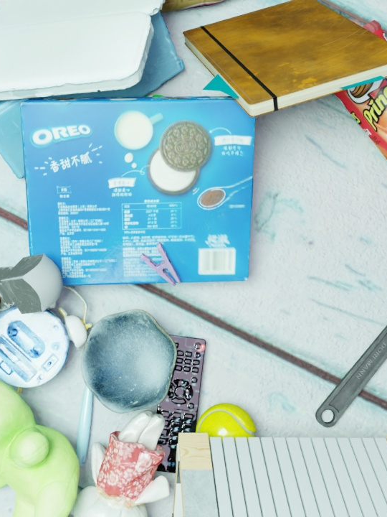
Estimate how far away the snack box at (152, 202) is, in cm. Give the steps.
Opposite edges: (26, 190), (253, 190)
Actual span ≈ 24.2 cm
Apparent span = 253 - 26 = 227 px
Focal length ≈ 660 px
Depth = focal length * actual span / apparent span = 660 * 24.2 / 227 = 70.4 cm
